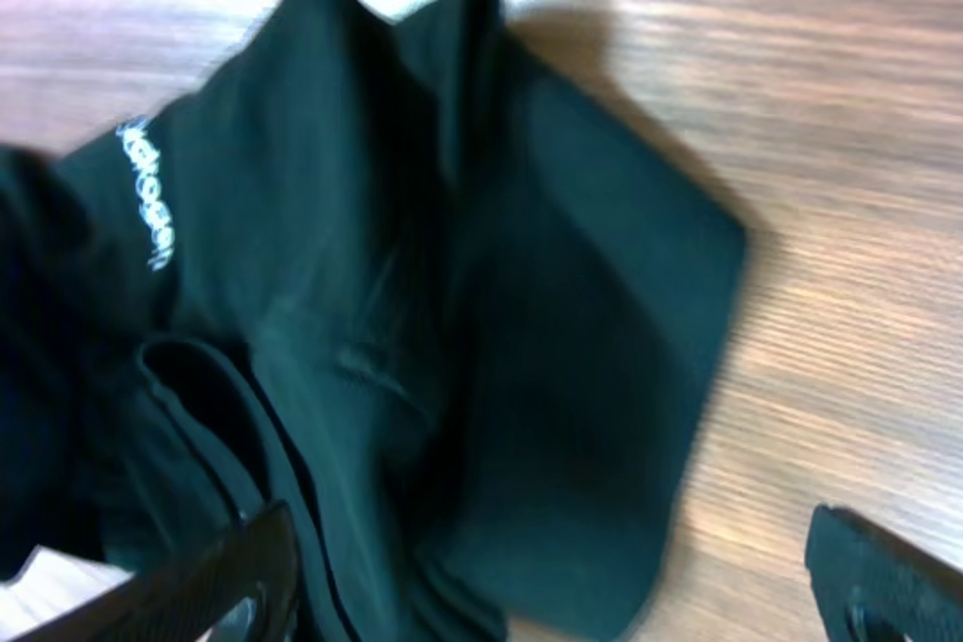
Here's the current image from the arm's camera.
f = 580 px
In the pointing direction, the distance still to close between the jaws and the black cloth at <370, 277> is 7cm.
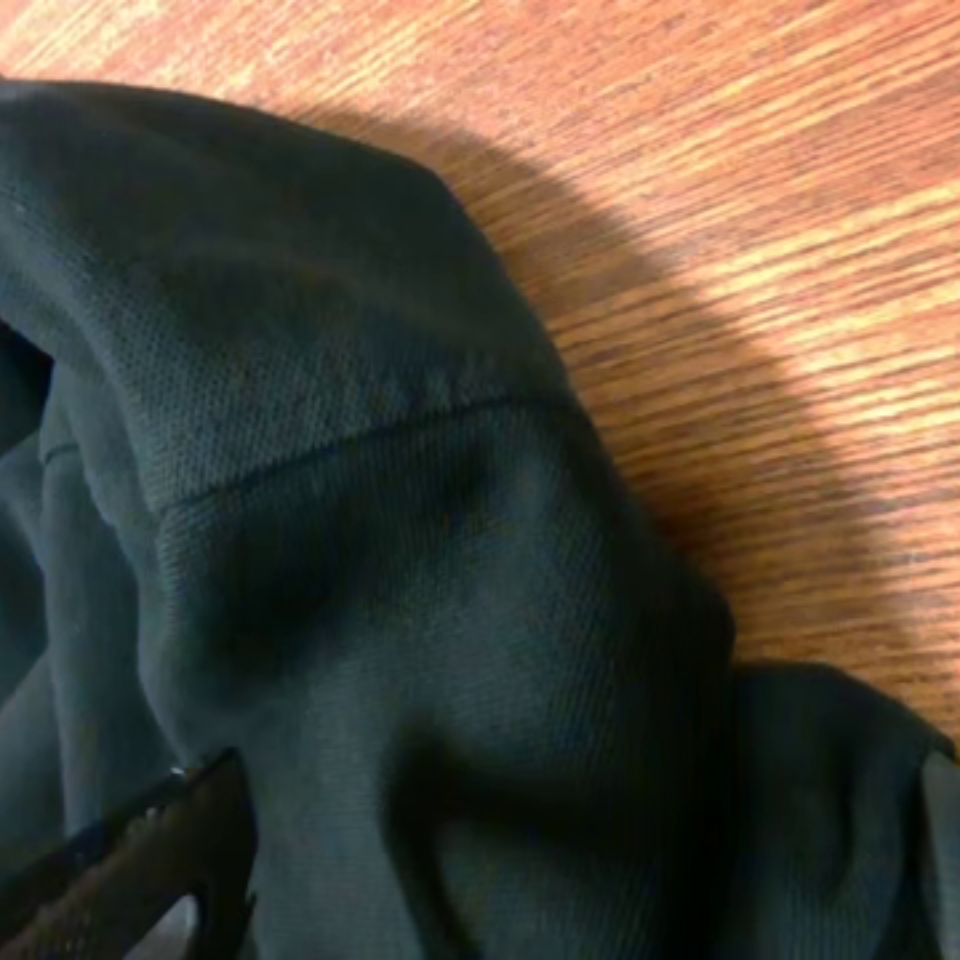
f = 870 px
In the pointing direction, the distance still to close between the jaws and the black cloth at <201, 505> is 1cm.
